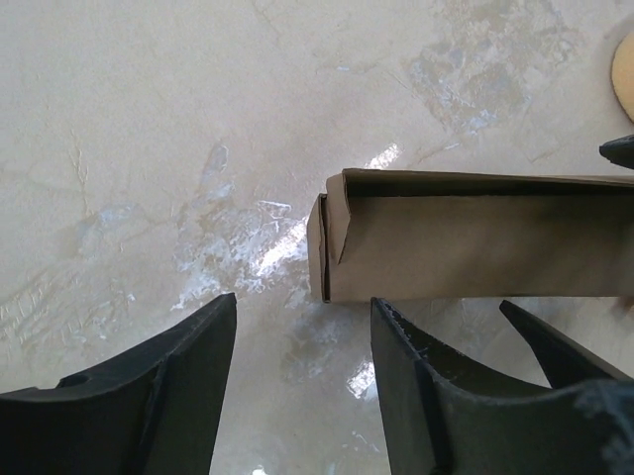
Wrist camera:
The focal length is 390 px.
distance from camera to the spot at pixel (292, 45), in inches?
11.3
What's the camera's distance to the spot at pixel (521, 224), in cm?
18.2
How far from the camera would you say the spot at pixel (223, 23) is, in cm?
28.4
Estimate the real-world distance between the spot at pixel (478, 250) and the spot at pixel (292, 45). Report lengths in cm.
20.7
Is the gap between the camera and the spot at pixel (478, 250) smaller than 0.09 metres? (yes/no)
no
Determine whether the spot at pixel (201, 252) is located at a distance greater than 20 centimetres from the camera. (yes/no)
yes
